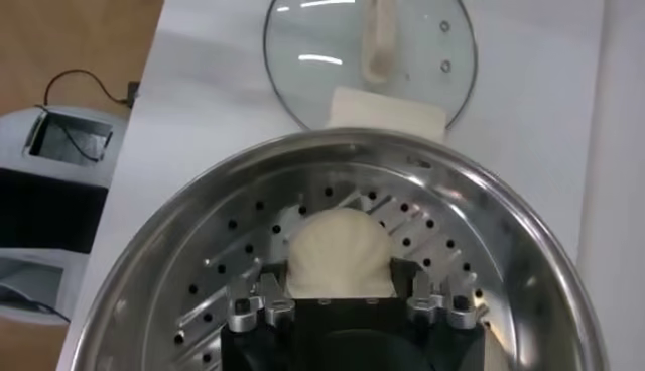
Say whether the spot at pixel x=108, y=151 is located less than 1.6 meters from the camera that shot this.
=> yes
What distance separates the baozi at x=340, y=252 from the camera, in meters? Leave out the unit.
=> 0.21
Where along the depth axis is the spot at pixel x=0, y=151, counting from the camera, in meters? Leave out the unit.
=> 0.84
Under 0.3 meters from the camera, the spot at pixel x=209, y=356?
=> yes
